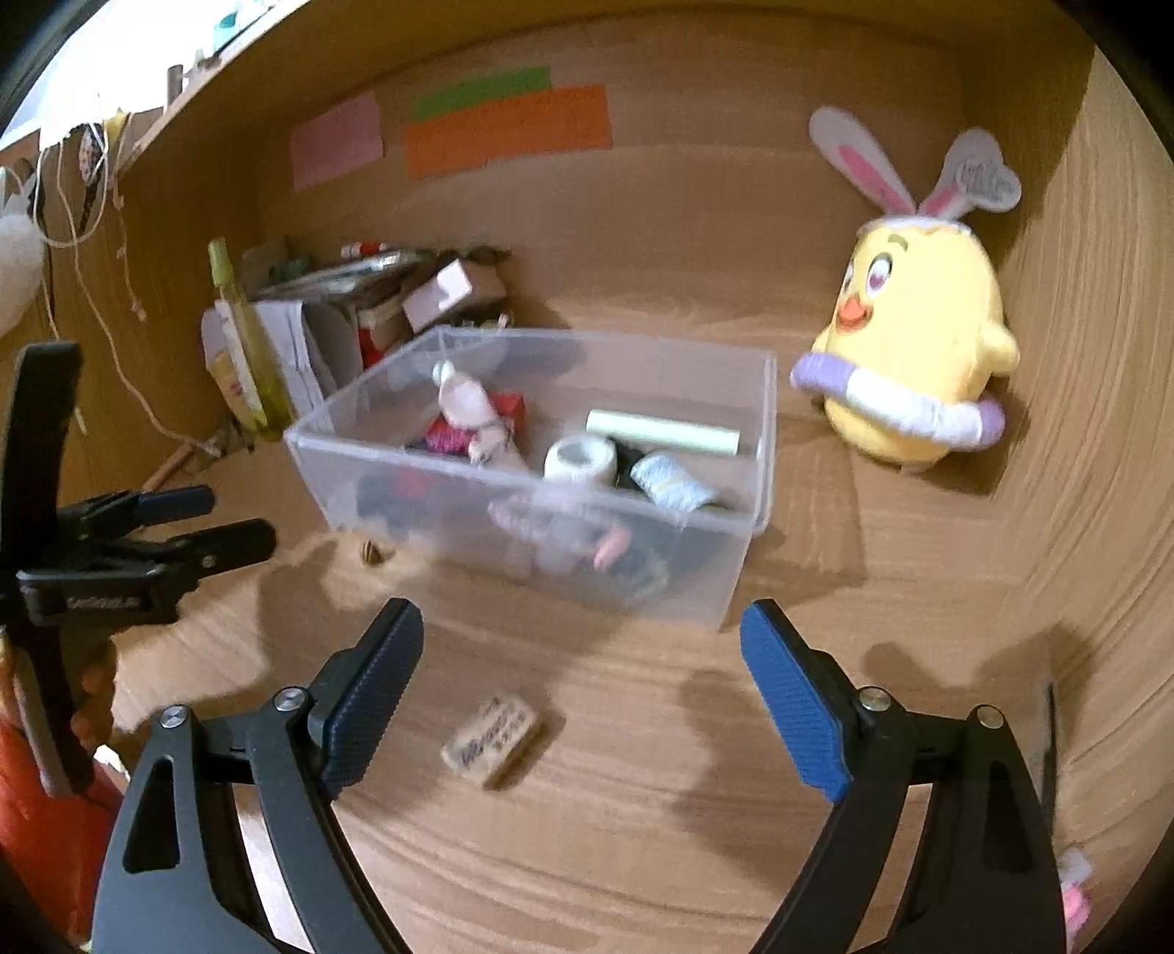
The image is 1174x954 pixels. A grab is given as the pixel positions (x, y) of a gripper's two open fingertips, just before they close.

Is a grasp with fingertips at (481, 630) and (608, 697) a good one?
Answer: No

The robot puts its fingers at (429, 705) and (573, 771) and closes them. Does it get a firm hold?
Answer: Yes

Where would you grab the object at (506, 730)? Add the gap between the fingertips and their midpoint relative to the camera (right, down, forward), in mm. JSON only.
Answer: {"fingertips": [[453, 713], [540, 771]], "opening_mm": 47, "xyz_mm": [-35, 104, 162]}

